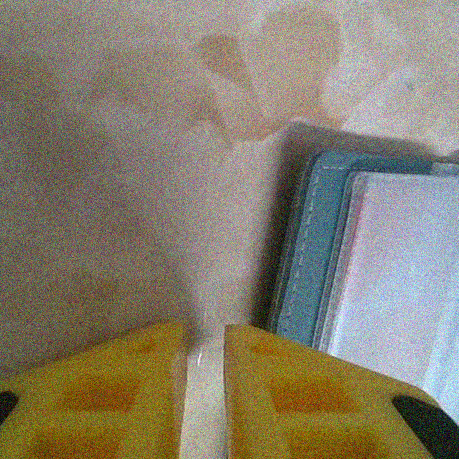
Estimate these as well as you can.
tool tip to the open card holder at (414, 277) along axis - 3.4 cm
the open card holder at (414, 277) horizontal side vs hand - right
